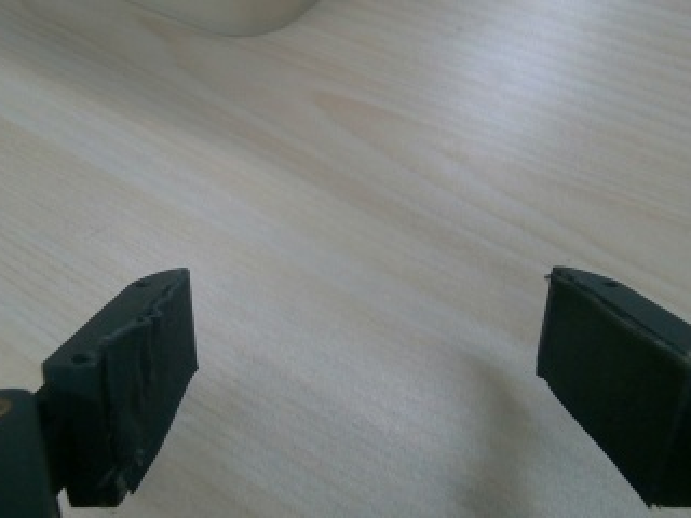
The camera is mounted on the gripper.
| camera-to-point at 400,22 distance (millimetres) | 193 |
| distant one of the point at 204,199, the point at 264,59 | point at 264,59 |
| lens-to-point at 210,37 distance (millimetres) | 183 |
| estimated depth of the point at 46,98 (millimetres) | 162 |
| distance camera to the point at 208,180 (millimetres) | 146 |
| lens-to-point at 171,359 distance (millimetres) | 81 |
